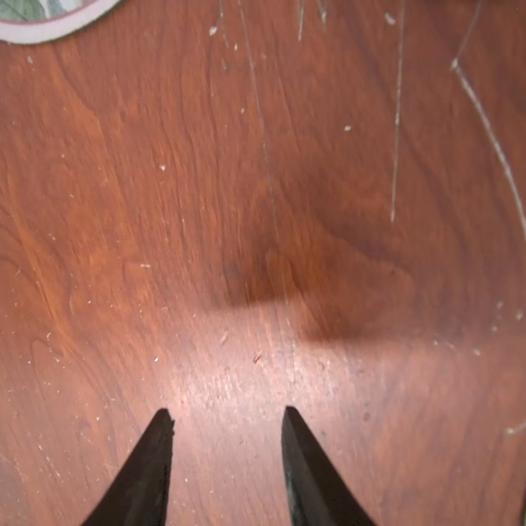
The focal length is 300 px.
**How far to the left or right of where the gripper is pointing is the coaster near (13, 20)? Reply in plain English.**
The sideways correction needed to align the end effector with the coaster near (13, 20) is 0.087 metres left.

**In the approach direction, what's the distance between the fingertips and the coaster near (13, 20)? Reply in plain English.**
Depth-wise, along the approach, the coaster near (13, 20) lies in front of the fingers by 0.081 metres.

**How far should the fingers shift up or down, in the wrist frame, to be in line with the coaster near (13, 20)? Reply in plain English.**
In the gripper's frame, the coaster near (13, 20)'s up/down displacement from the approach line is 0.115 metres up.

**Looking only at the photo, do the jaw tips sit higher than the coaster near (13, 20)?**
No.

